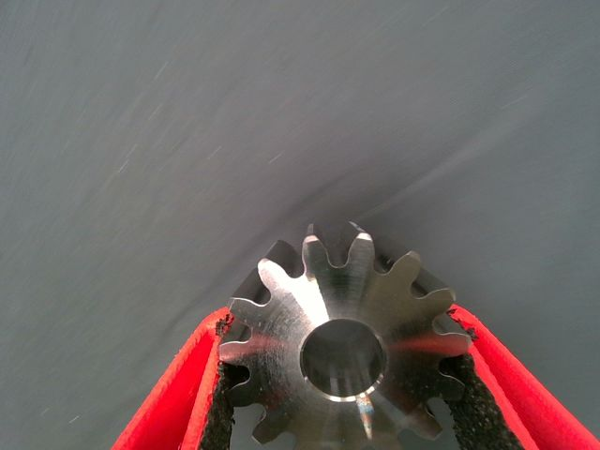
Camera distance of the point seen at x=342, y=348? 0.073 m.
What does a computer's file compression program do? It makes files take up less storage space by encoding their data more efficiently.
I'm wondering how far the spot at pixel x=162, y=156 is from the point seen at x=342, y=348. 0.105 m.
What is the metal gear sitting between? The two red gripper fingers
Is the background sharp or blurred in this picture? The background is blurred and streaky, as if the camera was moving.
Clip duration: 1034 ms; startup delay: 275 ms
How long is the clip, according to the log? 1034 ms
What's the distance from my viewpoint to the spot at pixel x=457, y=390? 0.070 m.
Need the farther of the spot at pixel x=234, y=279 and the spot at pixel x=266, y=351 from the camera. The spot at pixel x=234, y=279.
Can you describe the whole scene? A shiny metal gear with a round hole in its center is held between two red gripper fingers with rough black pads. Behind it is a plain grey surface with faint light streaks and a soft shadow. Nothing else is clearly visible.
